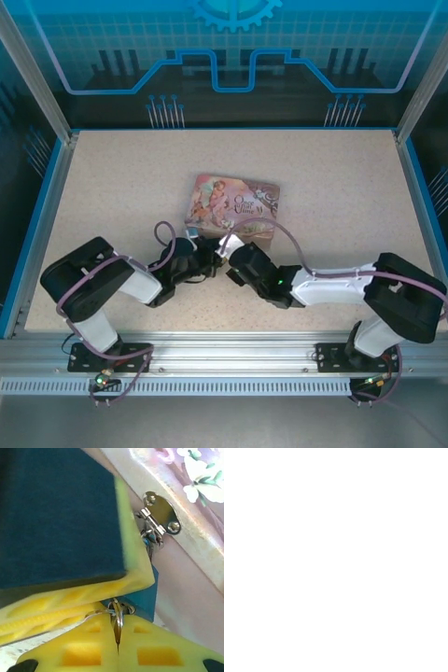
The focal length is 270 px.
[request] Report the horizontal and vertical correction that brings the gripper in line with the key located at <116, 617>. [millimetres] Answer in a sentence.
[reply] Shift it 1 mm to the left and 8 mm up.
